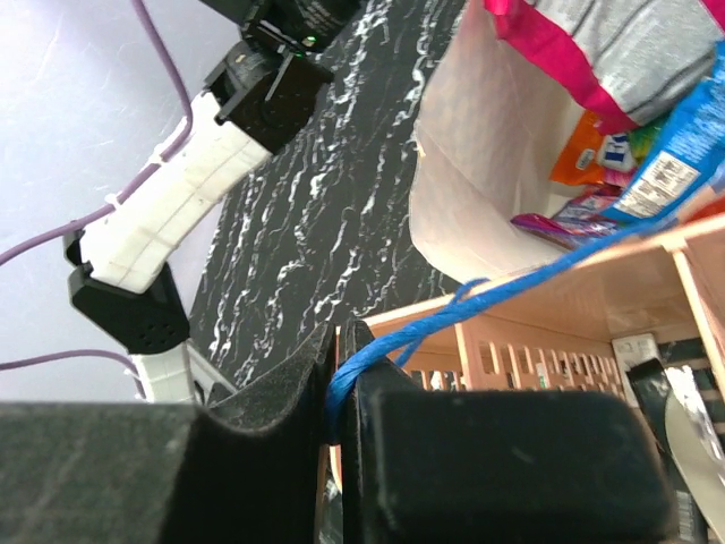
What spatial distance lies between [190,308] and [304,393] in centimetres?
88.8

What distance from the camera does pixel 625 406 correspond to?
34 millimetres

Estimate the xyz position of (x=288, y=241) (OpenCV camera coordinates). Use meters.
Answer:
(-0.121, -0.055, 0.719)

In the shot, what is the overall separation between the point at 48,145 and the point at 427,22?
60.1 cm

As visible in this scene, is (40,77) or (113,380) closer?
(40,77)

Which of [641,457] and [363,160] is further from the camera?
[363,160]

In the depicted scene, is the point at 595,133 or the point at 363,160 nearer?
the point at 595,133

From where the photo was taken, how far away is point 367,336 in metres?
0.128

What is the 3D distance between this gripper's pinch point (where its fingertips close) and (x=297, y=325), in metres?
0.530

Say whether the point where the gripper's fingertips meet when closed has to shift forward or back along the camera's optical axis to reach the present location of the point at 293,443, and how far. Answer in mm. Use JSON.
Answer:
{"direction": "back", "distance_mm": 77}

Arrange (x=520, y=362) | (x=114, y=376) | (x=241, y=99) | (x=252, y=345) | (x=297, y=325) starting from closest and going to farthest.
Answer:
1. (x=520, y=362)
2. (x=241, y=99)
3. (x=297, y=325)
4. (x=252, y=345)
5. (x=114, y=376)

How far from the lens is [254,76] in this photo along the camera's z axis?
33.3cm

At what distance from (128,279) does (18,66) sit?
1.588ft

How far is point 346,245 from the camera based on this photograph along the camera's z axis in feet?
2.063

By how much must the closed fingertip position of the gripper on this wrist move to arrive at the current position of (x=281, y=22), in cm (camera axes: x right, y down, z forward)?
(-5.2, -20.4, 17.7)

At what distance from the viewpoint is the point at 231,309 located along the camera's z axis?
795 millimetres

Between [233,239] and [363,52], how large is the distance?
39.4cm

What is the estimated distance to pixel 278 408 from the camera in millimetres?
77

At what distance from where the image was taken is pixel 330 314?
0.626 metres

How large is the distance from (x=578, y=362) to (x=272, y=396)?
0.260m

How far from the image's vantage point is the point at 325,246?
0.656 meters

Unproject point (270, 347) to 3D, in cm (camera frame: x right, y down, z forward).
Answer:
(-14.7, 11.2, 70.4)

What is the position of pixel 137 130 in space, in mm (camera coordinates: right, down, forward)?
(-389, -251, 762)

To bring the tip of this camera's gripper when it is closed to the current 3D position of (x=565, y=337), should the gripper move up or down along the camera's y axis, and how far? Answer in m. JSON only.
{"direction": "down", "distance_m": 0.023}

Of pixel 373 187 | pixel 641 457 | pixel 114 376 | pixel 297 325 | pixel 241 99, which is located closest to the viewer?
pixel 641 457

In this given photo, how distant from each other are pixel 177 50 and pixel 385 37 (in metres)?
0.375

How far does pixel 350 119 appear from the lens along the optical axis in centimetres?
66.7
